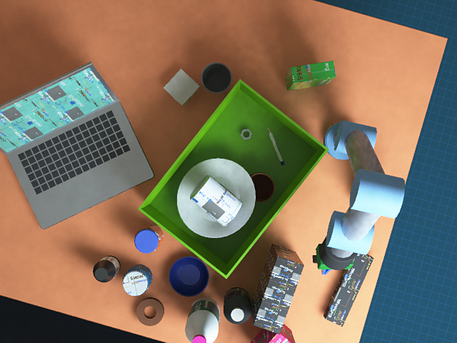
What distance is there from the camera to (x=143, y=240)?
1.68 m

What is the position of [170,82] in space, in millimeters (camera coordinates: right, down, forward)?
(-145, -221, 1750)

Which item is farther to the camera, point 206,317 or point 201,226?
point 201,226

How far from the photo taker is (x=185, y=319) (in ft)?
5.90

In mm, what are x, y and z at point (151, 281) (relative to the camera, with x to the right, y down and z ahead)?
(-194, 276, 1760)

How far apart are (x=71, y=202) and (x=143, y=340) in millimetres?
636

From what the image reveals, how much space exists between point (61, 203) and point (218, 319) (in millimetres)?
493

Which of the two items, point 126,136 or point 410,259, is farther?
point 410,259

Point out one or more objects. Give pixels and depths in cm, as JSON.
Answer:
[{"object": "mug", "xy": [263, 186], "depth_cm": 178.1}, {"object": "bottle", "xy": [106, 269], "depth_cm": 168.9}]

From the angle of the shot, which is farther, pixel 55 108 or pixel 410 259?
pixel 410 259

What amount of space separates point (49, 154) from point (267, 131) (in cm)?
55.3

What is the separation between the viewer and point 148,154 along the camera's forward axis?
5.867 ft

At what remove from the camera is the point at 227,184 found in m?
1.73

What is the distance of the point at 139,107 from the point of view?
70.31 inches

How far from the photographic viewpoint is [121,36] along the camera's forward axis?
1.78m

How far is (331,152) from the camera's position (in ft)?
5.74

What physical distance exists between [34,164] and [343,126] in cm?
78.1

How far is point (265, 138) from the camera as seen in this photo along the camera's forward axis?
178.2cm
